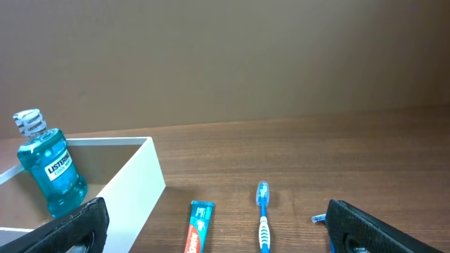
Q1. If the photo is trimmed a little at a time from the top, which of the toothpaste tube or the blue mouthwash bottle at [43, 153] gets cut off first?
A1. The blue mouthwash bottle.

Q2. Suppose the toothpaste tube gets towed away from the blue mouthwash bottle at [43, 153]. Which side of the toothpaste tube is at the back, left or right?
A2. Left.

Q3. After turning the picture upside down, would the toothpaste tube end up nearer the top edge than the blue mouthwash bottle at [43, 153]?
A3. Yes.

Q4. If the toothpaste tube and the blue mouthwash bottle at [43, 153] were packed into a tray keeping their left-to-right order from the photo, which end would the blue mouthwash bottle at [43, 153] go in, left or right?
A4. Left.

